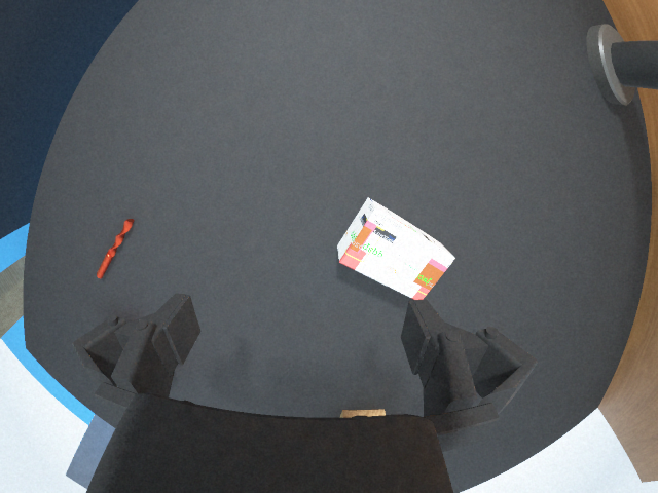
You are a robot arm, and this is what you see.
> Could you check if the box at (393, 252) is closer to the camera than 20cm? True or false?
True.
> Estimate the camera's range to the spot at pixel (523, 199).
The estimated depth of the spot at pixel (523, 199) from the camera is 17.5cm.
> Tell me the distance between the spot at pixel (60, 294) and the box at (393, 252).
The distance of the spot at pixel (60, 294) from the box at (393, 252) is about 38.8cm.
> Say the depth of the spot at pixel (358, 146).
The distance between the lens and the spot at pixel (358, 146) is 15.8cm.
